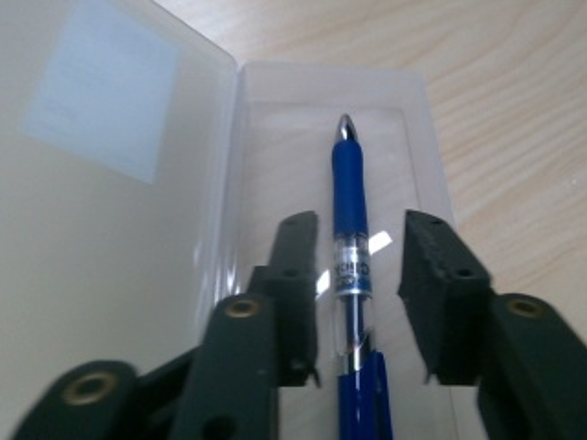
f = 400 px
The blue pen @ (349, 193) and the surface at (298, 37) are 4.2 in apart.
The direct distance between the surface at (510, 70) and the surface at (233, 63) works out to 5.4 in.
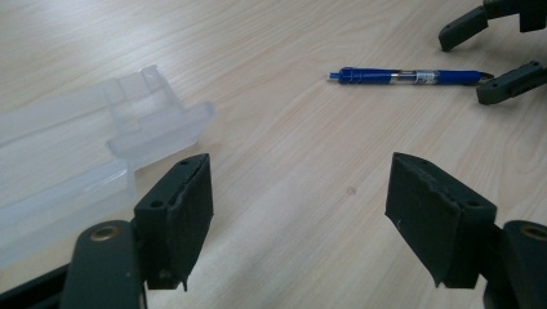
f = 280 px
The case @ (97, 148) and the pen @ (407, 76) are 9.7 in apart.
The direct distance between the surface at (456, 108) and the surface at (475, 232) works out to 7.9 in.
